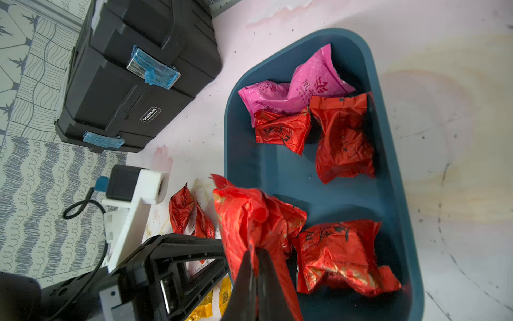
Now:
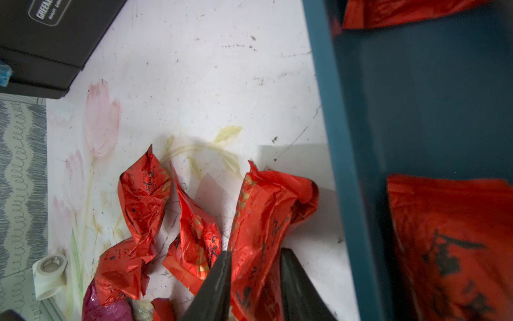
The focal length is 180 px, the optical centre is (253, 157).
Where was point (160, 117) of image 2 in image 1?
[192, 168]
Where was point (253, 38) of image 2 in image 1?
hidden
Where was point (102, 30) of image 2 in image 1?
[168, 121]
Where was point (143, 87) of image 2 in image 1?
[185, 152]
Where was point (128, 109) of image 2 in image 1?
[177, 162]
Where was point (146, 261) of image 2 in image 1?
hidden
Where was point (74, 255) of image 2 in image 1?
hidden
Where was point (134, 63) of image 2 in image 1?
[182, 139]
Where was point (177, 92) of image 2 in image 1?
[201, 157]
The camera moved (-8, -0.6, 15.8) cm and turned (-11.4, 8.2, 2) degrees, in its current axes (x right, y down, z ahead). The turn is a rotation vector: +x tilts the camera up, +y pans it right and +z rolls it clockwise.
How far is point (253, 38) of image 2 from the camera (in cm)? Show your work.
In image 1: hidden, so can't triangulate
Estimated depth: about 13.9 cm
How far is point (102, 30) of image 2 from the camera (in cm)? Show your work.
In image 1: (168, 121)
Lens distortion: small, but non-square pixels can throw off triangulation
Estimated depth: about 23.7 cm
